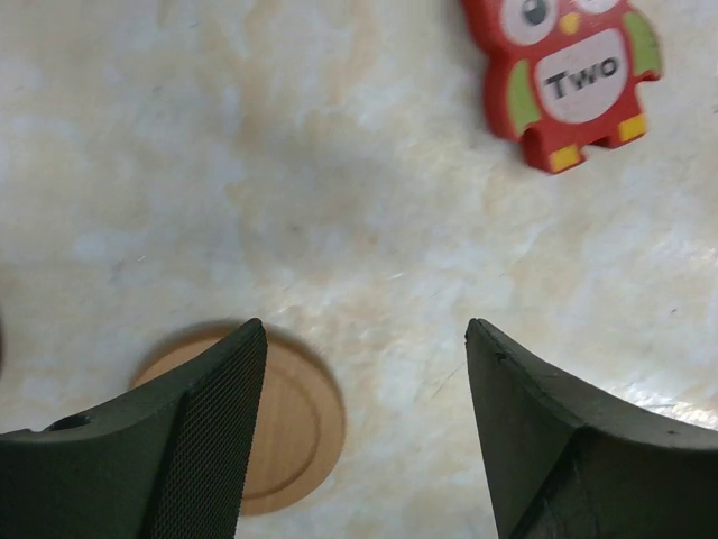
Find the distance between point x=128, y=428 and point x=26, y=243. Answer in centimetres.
13.7 cm
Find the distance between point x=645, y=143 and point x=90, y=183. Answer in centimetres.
20.3 cm
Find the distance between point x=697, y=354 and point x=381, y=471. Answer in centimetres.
15.3 cm
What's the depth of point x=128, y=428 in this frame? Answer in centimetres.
6.9 cm
